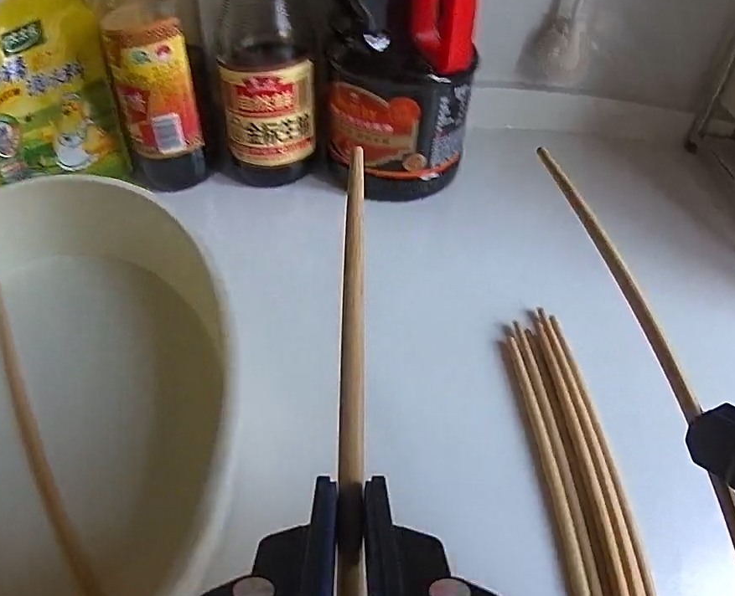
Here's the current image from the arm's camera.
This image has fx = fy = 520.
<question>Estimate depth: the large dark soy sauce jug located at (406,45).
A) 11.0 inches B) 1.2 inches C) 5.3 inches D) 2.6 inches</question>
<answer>A) 11.0 inches</answer>
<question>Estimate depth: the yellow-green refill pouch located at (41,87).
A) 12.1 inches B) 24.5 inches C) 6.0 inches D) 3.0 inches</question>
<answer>A) 12.1 inches</answer>
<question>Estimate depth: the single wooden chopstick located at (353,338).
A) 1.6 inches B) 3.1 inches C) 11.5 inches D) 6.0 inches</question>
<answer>D) 6.0 inches</answer>
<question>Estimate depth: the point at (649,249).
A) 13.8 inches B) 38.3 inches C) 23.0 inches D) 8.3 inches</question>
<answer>A) 13.8 inches</answer>
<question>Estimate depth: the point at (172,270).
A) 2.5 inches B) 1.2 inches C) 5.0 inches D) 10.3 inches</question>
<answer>D) 10.3 inches</answer>
